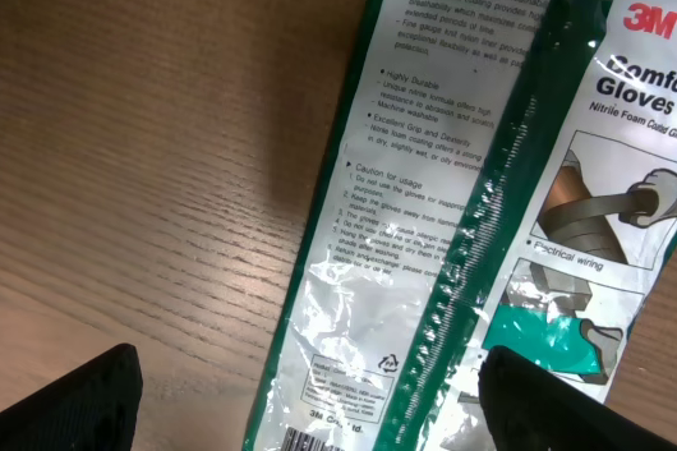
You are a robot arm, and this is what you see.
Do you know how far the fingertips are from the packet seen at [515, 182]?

Distance is 10.6 cm.

